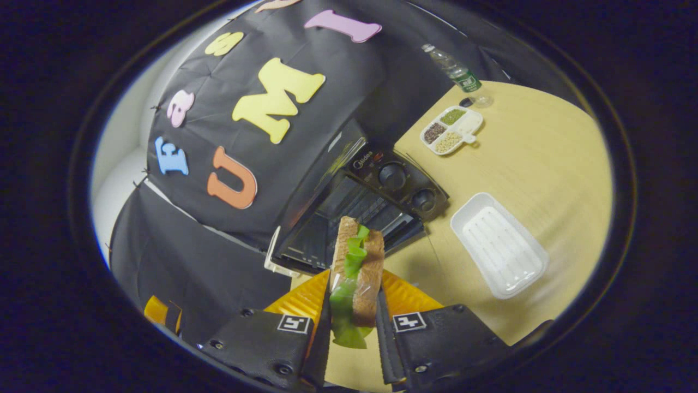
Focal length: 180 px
Work out which of the point at (367, 279) and the point at (387, 321) is closer to the camera. Answer: the point at (387, 321)
Nearer to camera: the point at (398, 265), or the point at (232, 219)? Answer: the point at (398, 265)
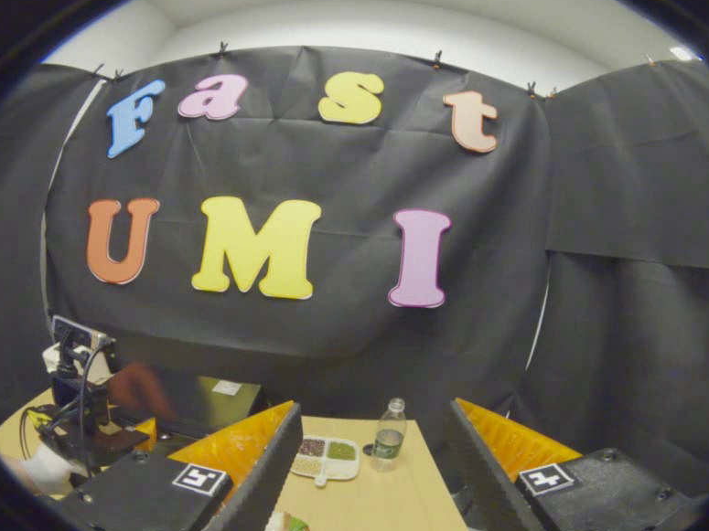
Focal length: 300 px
Work out which of the point at (237, 395) and the point at (532, 315) is closer to the camera. Answer: the point at (237, 395)
